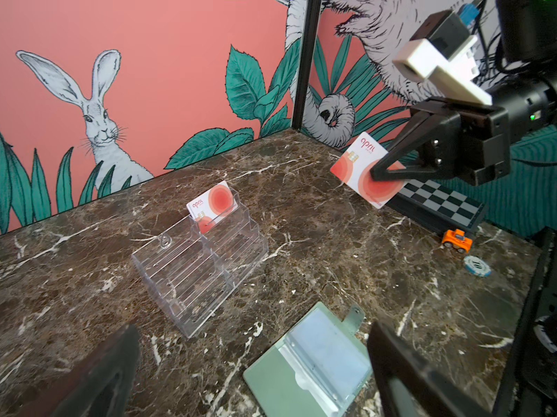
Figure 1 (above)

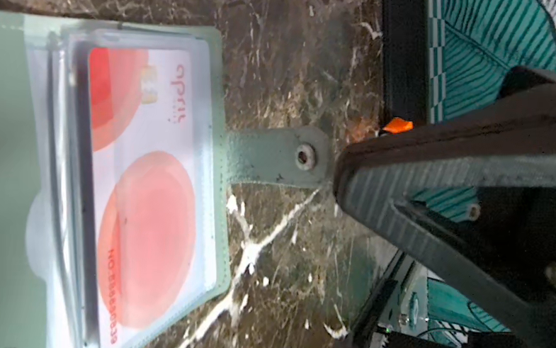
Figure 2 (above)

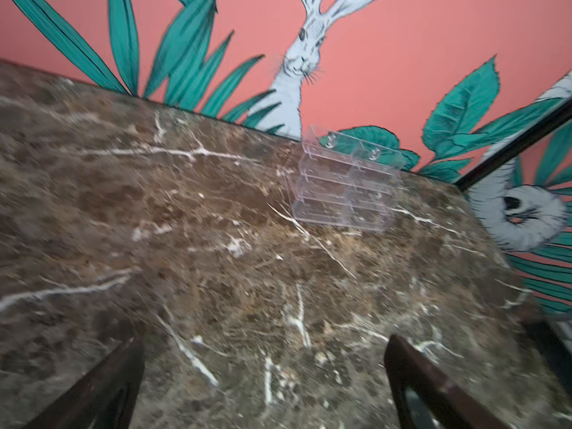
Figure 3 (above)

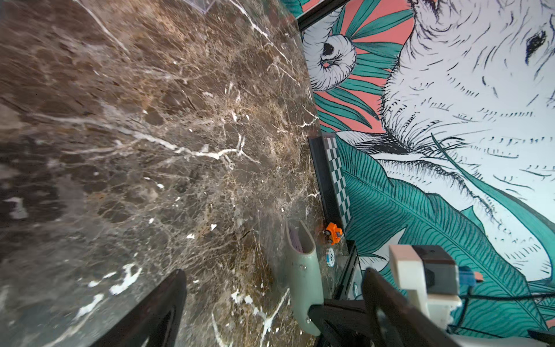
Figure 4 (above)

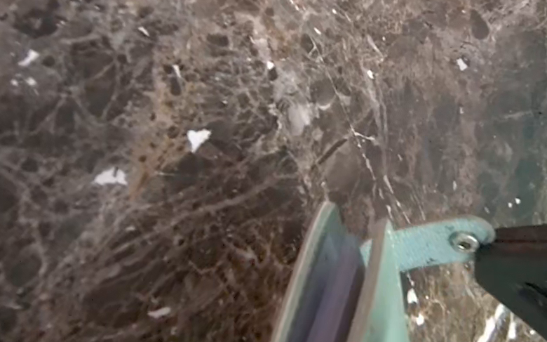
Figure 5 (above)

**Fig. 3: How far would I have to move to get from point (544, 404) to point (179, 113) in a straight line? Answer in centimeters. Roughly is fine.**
73

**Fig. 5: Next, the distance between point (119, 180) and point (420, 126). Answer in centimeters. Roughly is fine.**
13

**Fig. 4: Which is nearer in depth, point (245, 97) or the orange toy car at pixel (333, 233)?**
point (245, 97)

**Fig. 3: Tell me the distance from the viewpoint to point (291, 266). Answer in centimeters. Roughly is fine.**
35

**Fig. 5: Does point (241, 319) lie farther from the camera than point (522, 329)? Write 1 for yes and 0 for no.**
0

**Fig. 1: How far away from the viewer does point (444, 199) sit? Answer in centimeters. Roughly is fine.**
58

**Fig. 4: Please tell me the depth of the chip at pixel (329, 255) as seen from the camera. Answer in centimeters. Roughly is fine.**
46

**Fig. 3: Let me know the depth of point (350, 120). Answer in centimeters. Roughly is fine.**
57

